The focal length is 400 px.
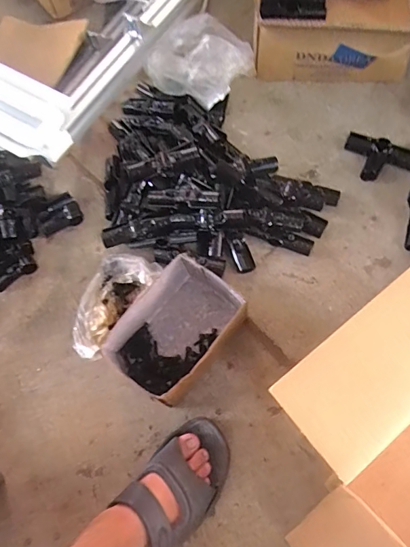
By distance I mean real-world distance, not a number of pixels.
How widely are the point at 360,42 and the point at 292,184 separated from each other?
32.6cm

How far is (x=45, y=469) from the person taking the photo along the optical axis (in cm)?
63.2

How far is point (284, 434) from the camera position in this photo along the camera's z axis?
619mm

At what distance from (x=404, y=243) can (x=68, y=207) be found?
627mm

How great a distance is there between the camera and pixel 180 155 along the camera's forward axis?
74.3cm

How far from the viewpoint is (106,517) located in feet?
1.713

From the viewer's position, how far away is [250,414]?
63.0 centimetres

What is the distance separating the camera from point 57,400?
2.190ft

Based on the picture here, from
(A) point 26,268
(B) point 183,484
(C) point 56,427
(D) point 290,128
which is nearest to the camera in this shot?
(B) point 183,484

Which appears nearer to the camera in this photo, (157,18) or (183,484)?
(183,484)

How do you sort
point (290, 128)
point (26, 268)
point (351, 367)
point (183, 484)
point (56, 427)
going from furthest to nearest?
point (290, 128), point (26, 268), point (56, 427), point (183, 484), point (351, 367)

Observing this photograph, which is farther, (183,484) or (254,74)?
(254,74)

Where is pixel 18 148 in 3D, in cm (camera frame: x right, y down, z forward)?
(-29.5, -19.7, 64.1)

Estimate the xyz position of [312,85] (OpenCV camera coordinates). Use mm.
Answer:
(239, -418, 897)

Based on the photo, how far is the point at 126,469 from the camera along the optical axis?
0.621 m

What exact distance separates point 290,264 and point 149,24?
538 millimetres

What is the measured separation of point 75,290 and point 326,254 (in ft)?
1.507

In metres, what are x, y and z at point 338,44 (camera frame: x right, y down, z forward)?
(0.263, -0.452, 0.798)

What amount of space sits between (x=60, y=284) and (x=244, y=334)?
13.82 inches

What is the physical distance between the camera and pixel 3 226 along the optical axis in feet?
2.542

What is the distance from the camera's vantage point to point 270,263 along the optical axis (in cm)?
72.6

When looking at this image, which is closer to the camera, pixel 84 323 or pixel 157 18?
pixel 84 323

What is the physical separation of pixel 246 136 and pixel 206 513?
68.3cm
